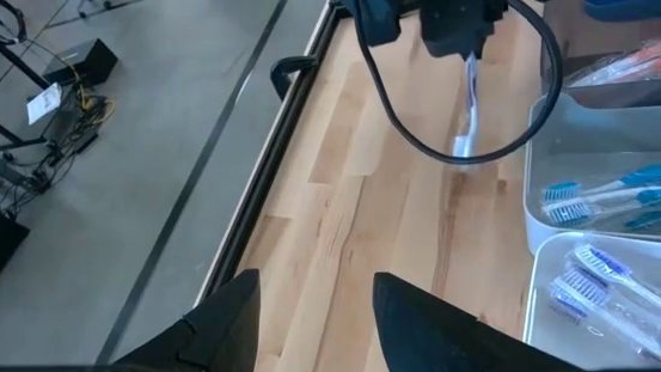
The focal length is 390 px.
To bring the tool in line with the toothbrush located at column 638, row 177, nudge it right.
